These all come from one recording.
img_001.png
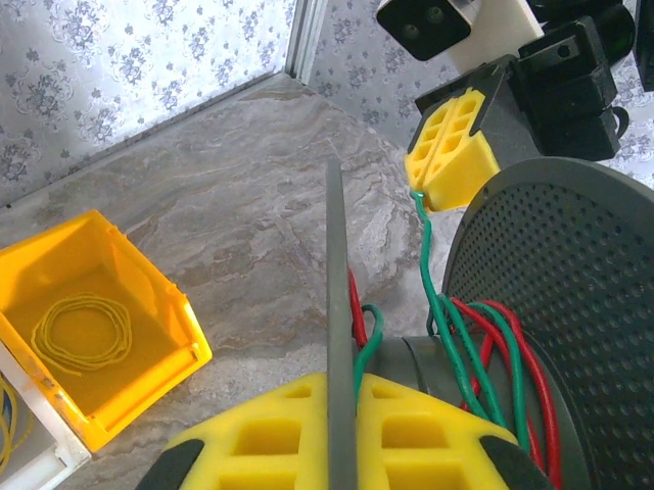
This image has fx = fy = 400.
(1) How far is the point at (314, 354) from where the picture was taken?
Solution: 443 mm
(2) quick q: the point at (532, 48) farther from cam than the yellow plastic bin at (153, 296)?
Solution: No
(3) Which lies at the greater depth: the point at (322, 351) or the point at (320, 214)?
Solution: The point at (320, 214)
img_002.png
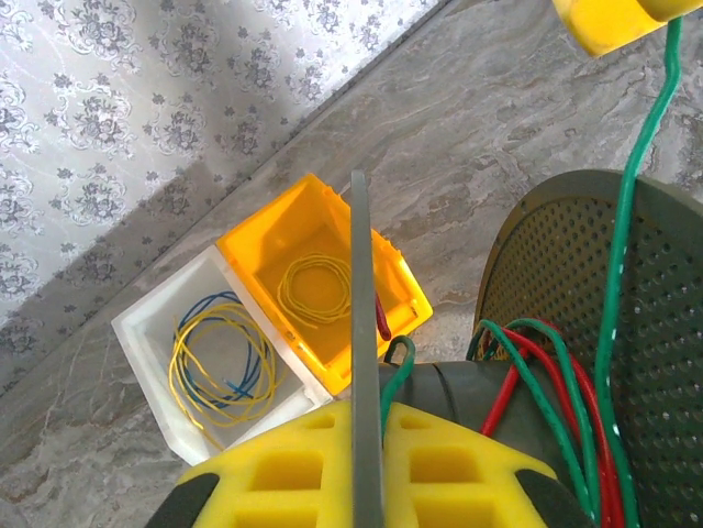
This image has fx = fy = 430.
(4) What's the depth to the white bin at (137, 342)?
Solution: 398 mm
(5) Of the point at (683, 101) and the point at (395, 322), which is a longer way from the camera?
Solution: The point at (683, 101)
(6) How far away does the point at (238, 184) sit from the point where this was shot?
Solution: 578 mm
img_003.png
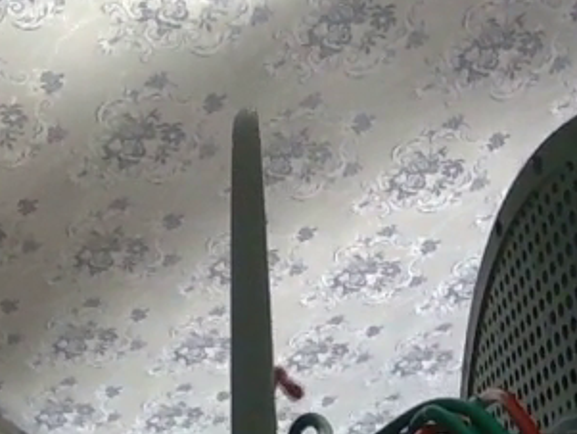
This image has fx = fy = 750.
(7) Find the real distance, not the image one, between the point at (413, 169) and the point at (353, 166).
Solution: 38 mm
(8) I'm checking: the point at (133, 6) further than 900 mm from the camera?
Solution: No
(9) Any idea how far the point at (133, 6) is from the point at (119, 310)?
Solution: 218 mm
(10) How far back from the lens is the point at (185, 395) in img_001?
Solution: 383 mm
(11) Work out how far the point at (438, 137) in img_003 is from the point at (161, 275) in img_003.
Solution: 196 mm
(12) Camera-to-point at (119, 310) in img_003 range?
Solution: 509 mm
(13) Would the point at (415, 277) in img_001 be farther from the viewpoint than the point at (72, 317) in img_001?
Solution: Yes
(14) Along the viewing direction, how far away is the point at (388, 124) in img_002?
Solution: 555 mm
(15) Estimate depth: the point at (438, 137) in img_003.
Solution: 457 mm
